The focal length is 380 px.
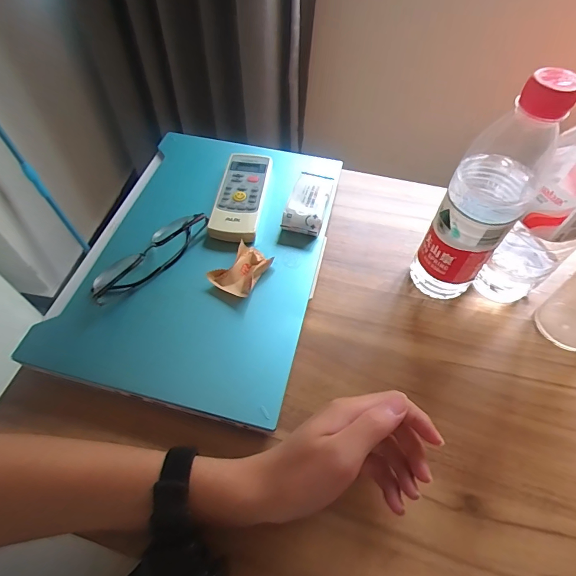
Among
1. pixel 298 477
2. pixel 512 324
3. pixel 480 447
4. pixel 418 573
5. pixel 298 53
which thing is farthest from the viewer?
pixel 298 53

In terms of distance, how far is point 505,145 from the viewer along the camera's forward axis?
290 millimetres

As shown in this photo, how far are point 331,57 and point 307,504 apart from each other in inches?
47.27

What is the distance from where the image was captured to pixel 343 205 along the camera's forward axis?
1.613 feet

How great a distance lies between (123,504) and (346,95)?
1237 mm

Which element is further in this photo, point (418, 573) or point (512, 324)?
point (512, 324)

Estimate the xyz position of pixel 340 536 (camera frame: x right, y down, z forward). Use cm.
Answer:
(4.1, 19.4, 29.8)

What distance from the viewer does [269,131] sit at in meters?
1.170

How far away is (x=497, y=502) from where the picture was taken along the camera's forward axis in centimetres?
31.0

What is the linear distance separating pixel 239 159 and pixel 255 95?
71.0 cm

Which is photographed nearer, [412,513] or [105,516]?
[105,516]

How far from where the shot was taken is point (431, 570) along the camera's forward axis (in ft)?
0.937

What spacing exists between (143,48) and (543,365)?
1275 millimetres

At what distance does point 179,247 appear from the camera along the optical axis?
0.415 metres

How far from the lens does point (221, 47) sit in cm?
113.0

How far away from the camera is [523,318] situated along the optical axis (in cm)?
40.5

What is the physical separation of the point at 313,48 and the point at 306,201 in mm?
864

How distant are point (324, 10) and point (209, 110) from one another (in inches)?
19.03

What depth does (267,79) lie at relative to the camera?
1.035m

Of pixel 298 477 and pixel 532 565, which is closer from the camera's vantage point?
pixel 298 477

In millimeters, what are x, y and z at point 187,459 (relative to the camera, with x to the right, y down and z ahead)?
(-74, 125, 275)

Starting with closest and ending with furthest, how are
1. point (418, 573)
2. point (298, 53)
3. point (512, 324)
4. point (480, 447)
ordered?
point (418, 573)
point (480, 447)
point (512, 324)
point (298, 53)

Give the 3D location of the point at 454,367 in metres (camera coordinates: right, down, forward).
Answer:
(0.162, 0.078, 0.372)
